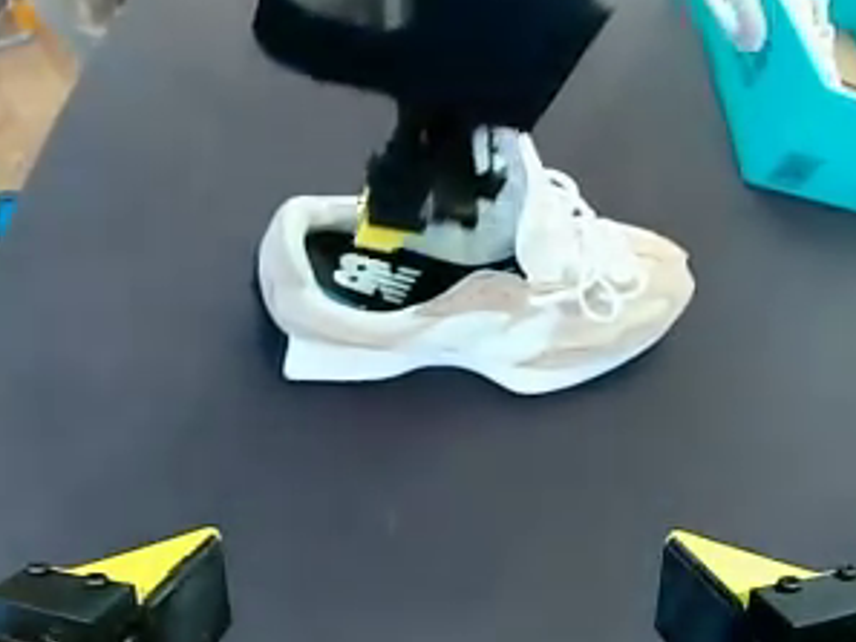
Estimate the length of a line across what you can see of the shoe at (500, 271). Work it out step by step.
True size ~ 23.6 cm
Endpoints: (289, 339), (637, 228)
Size in pixels = sqrt((637 - 289)**2 + (339 - 228)**2) = 365 px
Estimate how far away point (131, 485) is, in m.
0.346
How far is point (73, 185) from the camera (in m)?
0.431
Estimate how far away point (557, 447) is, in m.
0.391
